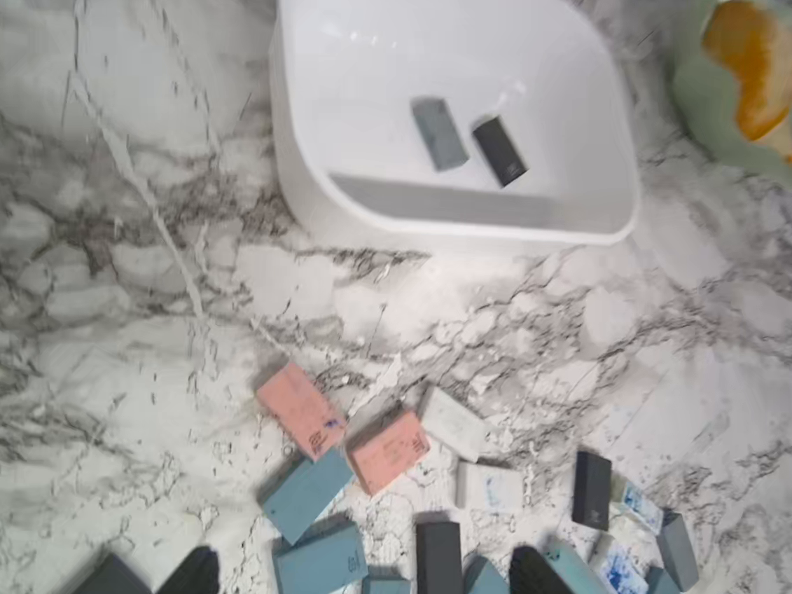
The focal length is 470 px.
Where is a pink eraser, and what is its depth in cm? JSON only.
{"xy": [315, 426], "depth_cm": 23.9}
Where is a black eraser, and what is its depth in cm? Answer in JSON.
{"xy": [436, 534], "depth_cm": 26.1}
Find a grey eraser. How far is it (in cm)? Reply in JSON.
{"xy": [674, 541], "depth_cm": 34.4}
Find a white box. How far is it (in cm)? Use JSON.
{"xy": [488, 485], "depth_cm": 28.3}
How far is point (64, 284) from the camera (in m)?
0.214
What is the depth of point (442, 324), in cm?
30.1
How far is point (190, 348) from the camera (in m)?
0.232
